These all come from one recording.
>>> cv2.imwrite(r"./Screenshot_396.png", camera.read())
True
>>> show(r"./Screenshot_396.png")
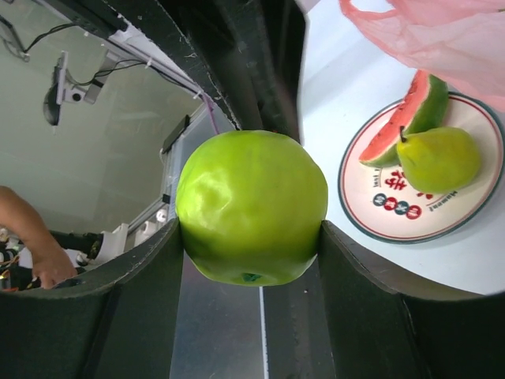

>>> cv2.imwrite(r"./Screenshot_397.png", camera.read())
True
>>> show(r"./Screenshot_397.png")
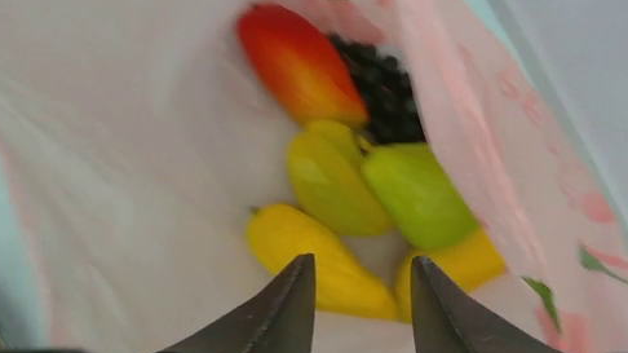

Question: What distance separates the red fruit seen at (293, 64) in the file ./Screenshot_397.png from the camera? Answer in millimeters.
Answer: 365

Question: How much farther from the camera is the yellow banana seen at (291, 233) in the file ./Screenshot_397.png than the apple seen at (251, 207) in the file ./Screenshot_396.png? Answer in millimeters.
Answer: 222

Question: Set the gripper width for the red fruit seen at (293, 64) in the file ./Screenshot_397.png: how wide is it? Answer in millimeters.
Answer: 57

